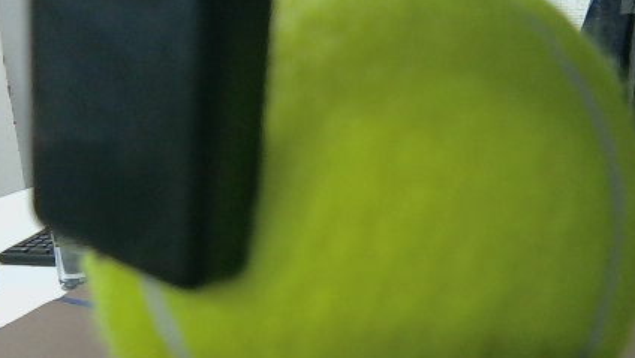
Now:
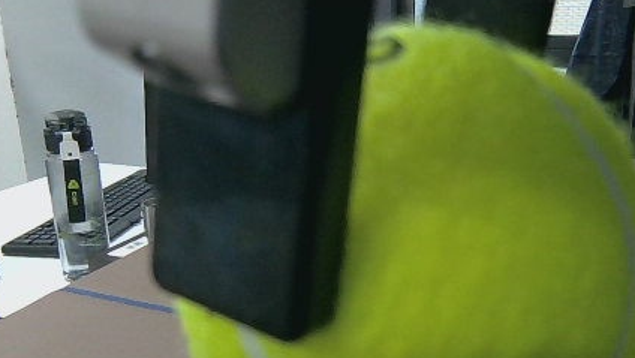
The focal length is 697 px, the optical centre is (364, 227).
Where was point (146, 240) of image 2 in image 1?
hidden
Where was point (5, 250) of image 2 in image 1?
[2, 259]
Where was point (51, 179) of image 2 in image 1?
hidden
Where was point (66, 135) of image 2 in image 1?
hidden
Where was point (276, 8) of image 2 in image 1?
moved
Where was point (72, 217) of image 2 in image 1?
hidden
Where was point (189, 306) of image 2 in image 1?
moved
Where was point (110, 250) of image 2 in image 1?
hidden
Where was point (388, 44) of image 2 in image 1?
moved
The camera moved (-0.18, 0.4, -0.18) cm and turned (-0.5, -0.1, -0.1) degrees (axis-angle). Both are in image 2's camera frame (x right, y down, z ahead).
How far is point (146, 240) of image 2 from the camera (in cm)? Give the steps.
Same point in image 1: hidden, so can't triangulate
Depth by eye ≈ 94.4 cm
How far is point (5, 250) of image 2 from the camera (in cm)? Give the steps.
Same point in image 1: (2, 259)
Lens distortion: small
Without the rotation = (2, 259) rotated by (0.5, 0.1, 0.1) degrees = (4, 252)
Disparity in y = 252 - 250 = 2 px, too small to triangulate
Depth by eye ≈ 109.9 cm
